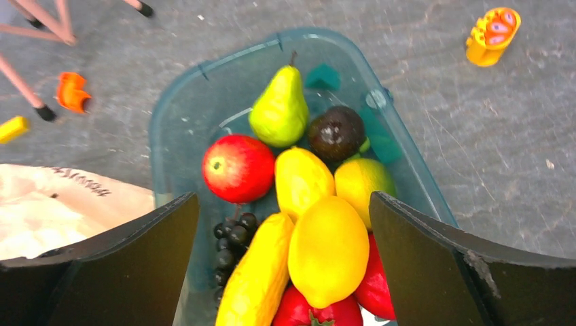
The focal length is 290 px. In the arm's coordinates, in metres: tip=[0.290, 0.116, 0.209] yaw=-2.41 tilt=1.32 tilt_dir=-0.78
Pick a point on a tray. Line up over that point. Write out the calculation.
Tray: at (204, 95)
Spot straight below the gripper: (308, 232)
Offset right in the image ≈ -0.132 m
Offset up in the image ≈ 0.183 m
Image right, in the arm's axes = (cos(yaw), sin(yaw)) = (cos(-2.41), sin(-2.41)) = (-0.744, -0.668)
Image up, in the arm's axes = (-sin(yaw), cos(yaw)) = (0.668, -0.744)
Move = offset right × image right + offset up × image up = -0.132 × (-0.744, -0.668) + 0.183 × (0.668, -0.744) = (0.220, -0.048) m
New position = tip + move = (0.290, 0.116) + (0.220, -0.048) = (0.510, 0.068) m
Distance to move = √(0.220² + (-0.048)²) = 0.225 m
Already lined up (within 0.02 m)? 0.225 ≥ 0.02, so no
